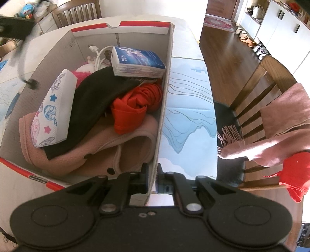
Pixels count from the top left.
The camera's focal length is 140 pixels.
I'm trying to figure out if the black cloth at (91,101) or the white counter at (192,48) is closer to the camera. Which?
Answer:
the black cloth
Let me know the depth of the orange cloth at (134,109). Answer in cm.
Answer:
15.3 cm
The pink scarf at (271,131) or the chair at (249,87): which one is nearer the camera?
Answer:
the pink scarf
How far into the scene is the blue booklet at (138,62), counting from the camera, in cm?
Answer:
17.9 cm
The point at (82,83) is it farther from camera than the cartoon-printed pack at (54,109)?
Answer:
yes
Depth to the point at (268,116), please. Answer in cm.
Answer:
37.1 cm
